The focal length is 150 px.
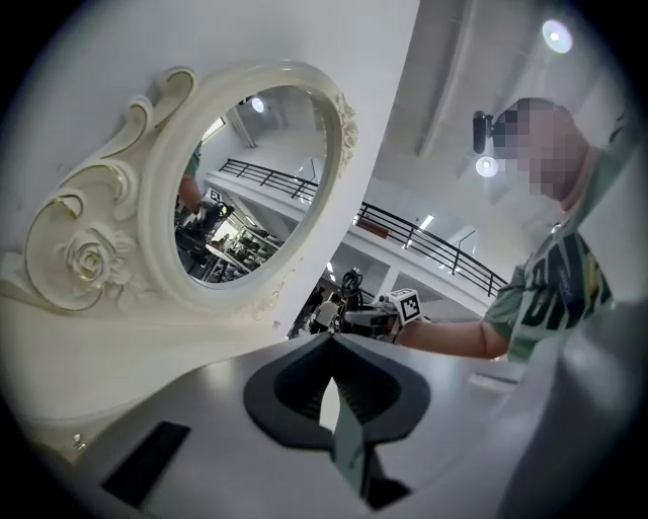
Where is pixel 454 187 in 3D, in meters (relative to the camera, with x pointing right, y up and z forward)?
(3.699, 2.059, 3.454)

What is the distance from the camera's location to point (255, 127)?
442.4 centimetres

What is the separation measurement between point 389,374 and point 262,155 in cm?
648.8

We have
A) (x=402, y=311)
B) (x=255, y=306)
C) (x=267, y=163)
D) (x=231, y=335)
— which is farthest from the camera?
(x=267, y=163)

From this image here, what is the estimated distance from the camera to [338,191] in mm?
633

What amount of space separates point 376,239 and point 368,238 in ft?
0.611

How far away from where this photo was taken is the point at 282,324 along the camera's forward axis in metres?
0.753

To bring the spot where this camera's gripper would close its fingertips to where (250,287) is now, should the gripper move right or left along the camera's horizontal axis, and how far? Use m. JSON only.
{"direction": "left", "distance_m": 0.238}

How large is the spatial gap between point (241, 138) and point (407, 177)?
5.997 metres

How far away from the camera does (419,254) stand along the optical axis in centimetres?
340.6

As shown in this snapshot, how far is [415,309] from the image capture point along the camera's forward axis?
332 millimetres

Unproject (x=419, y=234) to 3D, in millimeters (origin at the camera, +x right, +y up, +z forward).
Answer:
(2335, 577, 3494)

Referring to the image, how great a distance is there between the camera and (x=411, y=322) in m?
0.334

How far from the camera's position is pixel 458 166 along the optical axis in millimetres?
3191

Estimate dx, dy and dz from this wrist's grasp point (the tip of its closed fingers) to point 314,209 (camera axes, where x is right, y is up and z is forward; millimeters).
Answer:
(-60, 248, 487)

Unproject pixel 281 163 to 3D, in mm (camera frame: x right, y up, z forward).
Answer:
(-1536, 3179, 4577)

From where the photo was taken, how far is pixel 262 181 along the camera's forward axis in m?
4.476

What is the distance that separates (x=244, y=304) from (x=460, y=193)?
5.493 m

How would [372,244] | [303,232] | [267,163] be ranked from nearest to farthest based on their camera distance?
[303,232] → [372,244] → [267,163]

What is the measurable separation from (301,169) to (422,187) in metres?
3.792

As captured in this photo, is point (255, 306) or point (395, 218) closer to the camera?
point (255, 306)

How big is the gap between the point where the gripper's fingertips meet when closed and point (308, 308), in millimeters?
4060

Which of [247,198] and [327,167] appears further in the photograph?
[247,198]

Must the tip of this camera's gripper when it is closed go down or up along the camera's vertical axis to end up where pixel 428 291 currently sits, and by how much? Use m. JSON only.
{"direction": "down", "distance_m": 0.718}

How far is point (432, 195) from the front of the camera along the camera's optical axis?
3799mm

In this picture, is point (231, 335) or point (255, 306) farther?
point (255, 306)

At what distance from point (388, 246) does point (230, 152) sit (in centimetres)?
618.7
